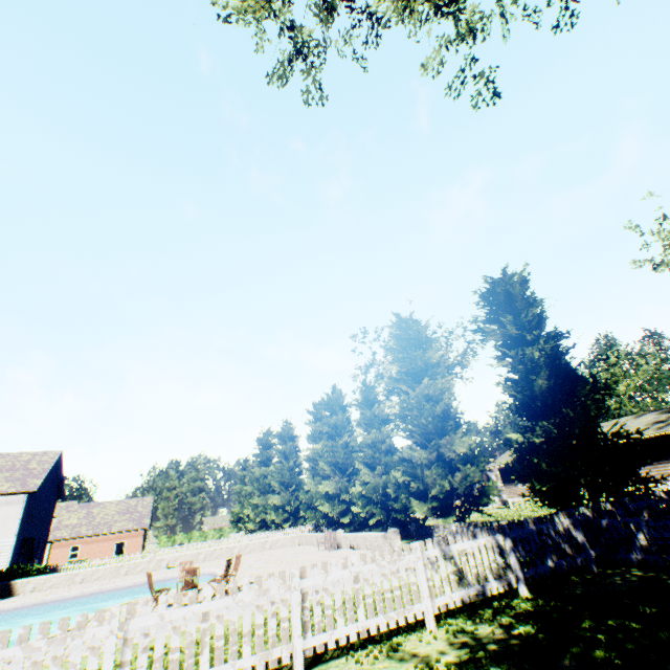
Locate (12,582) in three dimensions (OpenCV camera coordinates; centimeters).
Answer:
(-1999, 1532, 2073)

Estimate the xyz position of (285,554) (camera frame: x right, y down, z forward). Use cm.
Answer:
(-331, 1461, 2231)

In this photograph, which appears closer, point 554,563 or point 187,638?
point 187,638

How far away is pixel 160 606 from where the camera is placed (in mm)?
5035

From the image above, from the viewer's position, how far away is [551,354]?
47.4 feet

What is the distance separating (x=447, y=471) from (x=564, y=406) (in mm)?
7070

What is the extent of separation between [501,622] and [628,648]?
7.33 ft

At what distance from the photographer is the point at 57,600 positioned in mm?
17828

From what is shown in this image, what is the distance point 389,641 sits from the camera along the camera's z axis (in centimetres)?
618

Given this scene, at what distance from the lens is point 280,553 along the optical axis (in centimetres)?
2344

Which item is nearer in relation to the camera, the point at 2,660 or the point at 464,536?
the point at 2,660

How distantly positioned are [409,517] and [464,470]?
23.1 ft

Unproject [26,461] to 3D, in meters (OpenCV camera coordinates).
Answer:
(-30.20, 12.36, 32.81)

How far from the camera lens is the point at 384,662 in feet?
17.7

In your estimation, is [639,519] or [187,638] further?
[639,519]

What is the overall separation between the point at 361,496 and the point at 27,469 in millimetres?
31998

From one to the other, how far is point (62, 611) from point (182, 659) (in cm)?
1793

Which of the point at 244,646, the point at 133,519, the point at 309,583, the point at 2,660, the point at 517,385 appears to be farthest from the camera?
the point at 133,519

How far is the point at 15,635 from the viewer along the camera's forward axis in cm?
1655

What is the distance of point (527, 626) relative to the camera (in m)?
5.97

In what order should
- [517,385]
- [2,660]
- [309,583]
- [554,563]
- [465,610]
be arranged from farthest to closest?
[517,385], [554,563], [465,610], [309,583], [2,660]

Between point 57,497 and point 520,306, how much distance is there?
160 ft

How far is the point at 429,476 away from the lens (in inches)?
702
